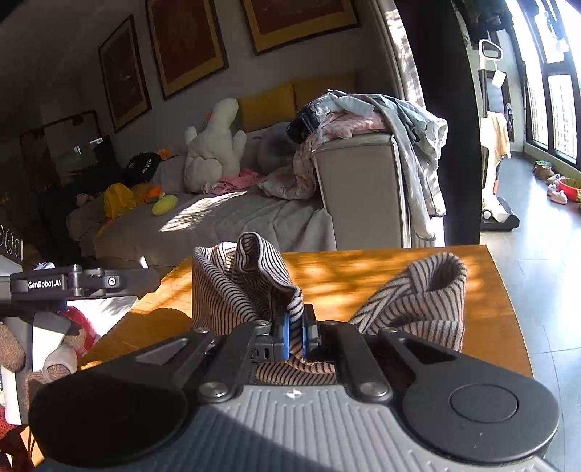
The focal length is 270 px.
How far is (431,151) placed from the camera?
853 millimetres

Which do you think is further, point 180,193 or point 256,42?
point 180,193

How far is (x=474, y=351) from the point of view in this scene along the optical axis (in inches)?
8.15

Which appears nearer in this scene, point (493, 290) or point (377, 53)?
point (493, 290)

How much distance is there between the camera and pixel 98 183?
2.08m

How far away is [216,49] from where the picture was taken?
56.70 inches

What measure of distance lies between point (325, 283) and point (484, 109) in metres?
1.47

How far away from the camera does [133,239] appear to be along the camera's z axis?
134.2cm

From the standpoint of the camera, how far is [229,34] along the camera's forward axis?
4.455 feet

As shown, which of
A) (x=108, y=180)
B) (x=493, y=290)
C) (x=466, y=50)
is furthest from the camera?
(x=108, y=180)

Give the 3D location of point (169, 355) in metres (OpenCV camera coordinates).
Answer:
(-0.038, 0.034, 0.072)

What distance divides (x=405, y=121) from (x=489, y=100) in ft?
9.71

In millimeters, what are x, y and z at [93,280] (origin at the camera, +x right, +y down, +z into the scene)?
(-130, 23, 140)

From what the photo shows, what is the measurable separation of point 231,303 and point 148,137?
2486 millimetres

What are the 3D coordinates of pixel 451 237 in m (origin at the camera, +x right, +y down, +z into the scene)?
(0.767, -0.041, 1.158)

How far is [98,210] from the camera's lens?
1.85 m

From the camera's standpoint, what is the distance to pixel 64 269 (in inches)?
4.86

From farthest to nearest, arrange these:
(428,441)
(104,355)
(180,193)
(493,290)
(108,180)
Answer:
1. (108,180)
2. (180,193)
3. (104,355)
4. (493,290)
5. (428,441)

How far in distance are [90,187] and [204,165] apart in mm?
1513

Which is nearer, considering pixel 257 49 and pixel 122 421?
pixel 122 421

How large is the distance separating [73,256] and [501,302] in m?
2.77

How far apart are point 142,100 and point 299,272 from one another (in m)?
2.39

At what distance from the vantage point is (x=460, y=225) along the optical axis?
112.7 centimetres
